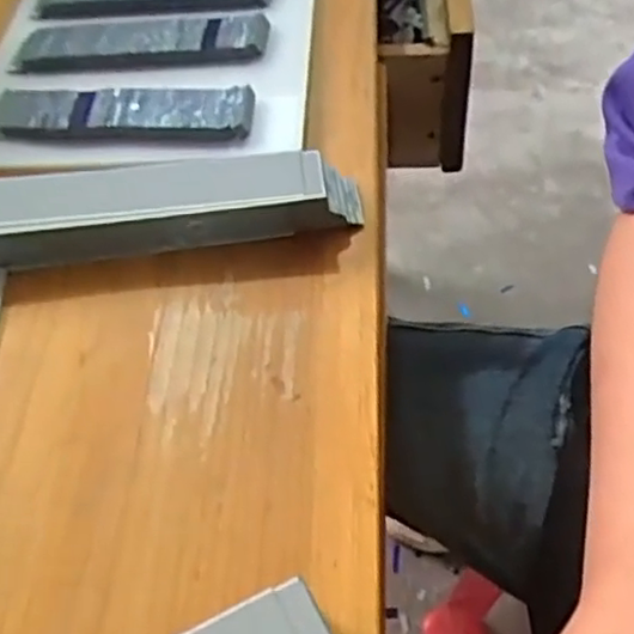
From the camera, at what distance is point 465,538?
0.595m

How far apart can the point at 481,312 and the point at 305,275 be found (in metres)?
1.015

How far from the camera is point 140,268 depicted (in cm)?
31.9

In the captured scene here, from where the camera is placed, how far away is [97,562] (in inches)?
9.74

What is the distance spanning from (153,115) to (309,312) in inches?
4.95

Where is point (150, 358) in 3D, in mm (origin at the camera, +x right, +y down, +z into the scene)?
(-59, 15, 292)

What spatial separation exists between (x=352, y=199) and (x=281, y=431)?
0.108 m

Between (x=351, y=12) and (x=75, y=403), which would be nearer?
(x=75, y=403)

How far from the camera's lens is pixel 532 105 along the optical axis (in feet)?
5.166

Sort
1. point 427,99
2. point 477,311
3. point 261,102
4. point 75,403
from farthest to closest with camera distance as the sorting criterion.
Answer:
point 477,311
point 427,99
point 261,102
point 75,403

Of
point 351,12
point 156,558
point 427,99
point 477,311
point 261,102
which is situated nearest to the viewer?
point 156,558

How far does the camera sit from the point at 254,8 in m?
0.412

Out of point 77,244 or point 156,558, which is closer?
point 156,558

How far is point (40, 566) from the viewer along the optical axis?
0.809ft

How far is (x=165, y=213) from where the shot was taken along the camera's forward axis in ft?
1.014

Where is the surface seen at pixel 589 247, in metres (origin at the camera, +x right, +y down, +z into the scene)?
(0.450, -0.116, 1.372)

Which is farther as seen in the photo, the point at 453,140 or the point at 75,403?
the point at 453,140

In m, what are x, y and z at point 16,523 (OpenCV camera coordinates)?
(-0.094, 0.064, 0.255)

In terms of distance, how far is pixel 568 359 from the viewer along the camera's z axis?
0.556 metres

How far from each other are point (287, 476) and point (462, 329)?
0.391 m

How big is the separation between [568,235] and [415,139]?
872mm

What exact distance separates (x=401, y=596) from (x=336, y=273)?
0.819m

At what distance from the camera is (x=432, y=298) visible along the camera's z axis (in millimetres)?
1304
